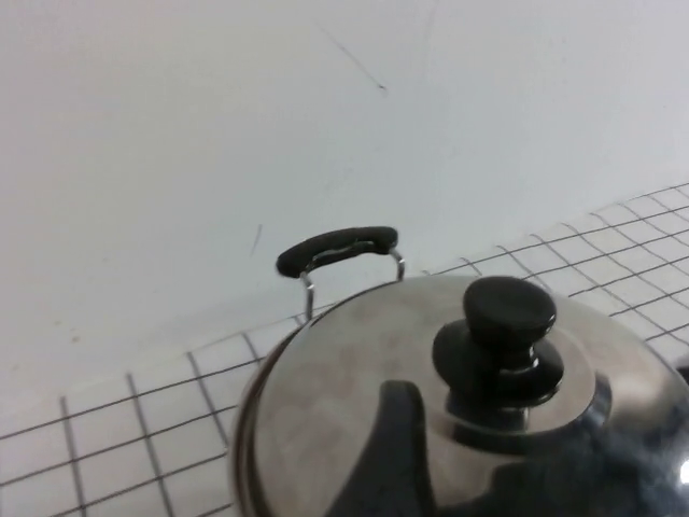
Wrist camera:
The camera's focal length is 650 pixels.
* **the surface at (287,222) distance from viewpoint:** 49.6 centimetres
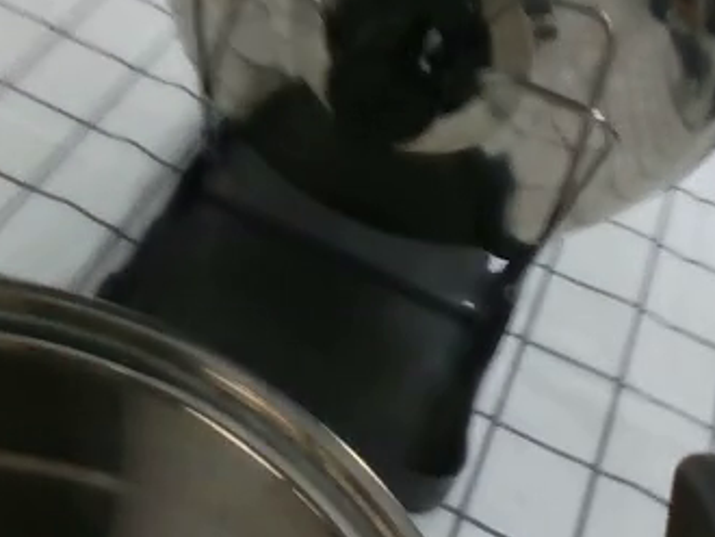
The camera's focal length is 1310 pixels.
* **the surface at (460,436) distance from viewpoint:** 47.5 centimetres
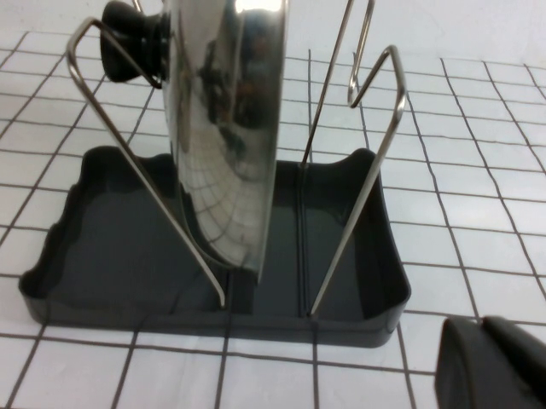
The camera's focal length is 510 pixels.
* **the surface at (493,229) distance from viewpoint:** 45.0 centimetres
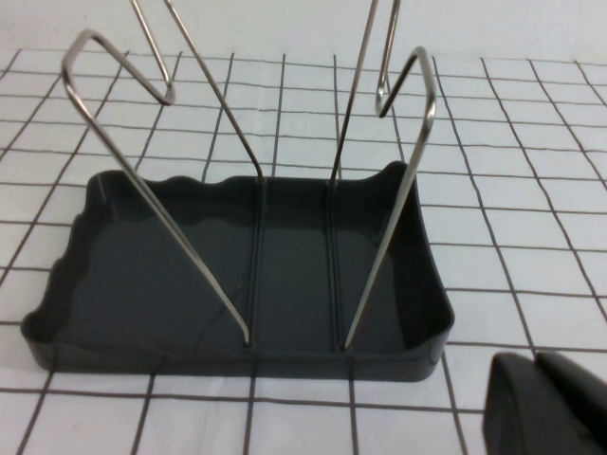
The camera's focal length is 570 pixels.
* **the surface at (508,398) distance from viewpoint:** 10.1 centimetres
